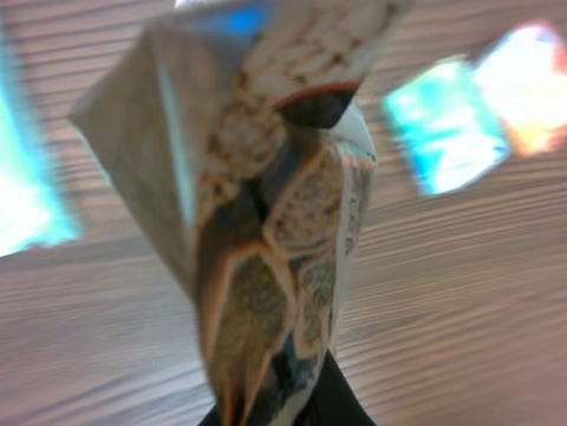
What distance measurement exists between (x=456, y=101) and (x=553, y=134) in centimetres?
8.6

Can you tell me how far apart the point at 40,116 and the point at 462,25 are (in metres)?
0.28

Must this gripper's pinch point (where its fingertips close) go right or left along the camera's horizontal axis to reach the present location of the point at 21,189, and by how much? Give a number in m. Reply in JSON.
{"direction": "left", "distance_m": 0.152}

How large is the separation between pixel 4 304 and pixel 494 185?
1.116ft

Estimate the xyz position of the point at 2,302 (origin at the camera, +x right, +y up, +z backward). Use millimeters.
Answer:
(-175, -56, -245)

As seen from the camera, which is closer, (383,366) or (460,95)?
(460,95)

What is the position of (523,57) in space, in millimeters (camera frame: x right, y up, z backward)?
(155, 100, -238)

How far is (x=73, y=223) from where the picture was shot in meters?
0.24

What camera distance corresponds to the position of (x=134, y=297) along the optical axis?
255mm

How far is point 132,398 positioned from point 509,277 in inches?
11.41

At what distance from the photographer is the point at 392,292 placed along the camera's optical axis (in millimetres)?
278

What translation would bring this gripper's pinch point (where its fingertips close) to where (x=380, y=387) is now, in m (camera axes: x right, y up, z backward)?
(0.071, -0.099, -0.195)

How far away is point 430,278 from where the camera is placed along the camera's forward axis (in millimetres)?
280

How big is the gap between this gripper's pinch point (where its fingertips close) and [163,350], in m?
0.20

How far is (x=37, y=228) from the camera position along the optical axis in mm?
236

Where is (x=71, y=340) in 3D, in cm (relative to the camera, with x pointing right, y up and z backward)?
(-13.8, -8.3, -25.4)

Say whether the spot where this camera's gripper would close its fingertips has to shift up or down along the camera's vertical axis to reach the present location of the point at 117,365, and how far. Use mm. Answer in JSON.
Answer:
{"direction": "down", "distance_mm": 67}

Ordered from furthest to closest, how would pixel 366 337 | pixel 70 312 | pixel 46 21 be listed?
pixel 366 337
pixel 70 312
pixel 46 21

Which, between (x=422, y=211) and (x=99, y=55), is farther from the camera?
(x=422, y=211)

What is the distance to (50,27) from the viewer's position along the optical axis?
22.3 centimetres

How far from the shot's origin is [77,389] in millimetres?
260

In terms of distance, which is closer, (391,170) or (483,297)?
(391,170)

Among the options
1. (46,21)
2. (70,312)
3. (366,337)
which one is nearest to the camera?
(46,21)

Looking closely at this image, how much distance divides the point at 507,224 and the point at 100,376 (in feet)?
1.01

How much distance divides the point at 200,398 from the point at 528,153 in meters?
0.30

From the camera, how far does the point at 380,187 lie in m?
0.26

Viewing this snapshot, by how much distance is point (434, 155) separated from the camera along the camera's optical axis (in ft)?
0.81
